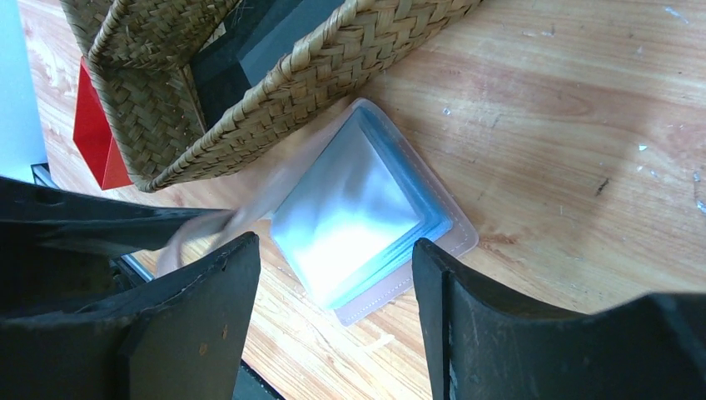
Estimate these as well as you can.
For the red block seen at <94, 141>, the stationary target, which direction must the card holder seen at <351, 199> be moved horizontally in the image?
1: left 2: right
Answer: 1
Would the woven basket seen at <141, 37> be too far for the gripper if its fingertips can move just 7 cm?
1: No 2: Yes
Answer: 2
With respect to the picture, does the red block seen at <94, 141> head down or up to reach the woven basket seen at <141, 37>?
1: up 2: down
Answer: 1
